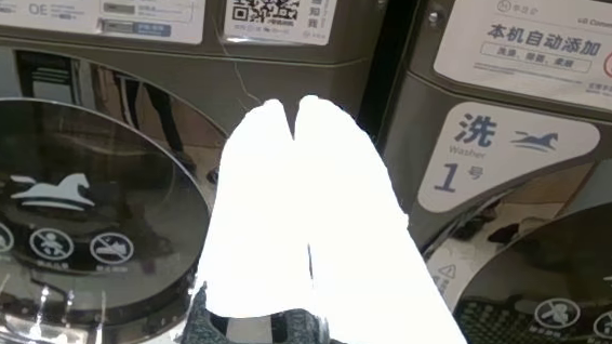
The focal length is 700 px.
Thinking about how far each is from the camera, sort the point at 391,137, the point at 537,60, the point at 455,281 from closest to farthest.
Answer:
the point at 537,60 → the point at 391,137 → the point at 455,281

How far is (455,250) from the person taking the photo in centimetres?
83.8

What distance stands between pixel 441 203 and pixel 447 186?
0.086ft

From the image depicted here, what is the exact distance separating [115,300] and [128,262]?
0.266 feet

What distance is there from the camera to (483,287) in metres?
0.881

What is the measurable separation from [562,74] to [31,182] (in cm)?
57.5

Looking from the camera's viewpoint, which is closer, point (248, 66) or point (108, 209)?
point (248, 66)

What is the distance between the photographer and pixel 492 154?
0.743 meters

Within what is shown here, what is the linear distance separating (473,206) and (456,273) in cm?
11.0

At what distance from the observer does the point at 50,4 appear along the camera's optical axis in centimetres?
62.8

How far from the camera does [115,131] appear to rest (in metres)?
0.750

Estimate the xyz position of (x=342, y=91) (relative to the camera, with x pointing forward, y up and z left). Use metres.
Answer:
(0.726, 0.082, -0.035)

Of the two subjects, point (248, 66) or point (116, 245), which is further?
point (116, 245)

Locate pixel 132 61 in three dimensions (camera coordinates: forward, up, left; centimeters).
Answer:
(67.7, 10.8, 17.0)

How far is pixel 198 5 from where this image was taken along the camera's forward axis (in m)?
0.640

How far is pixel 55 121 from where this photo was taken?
739mm

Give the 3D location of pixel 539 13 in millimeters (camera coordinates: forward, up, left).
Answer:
(635, 138, -200)

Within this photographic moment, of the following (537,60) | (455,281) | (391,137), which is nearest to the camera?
(537,60)

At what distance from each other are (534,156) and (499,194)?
59mm

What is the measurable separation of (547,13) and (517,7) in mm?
27

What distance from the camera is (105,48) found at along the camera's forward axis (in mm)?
662

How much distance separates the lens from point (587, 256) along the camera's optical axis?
84.8cm
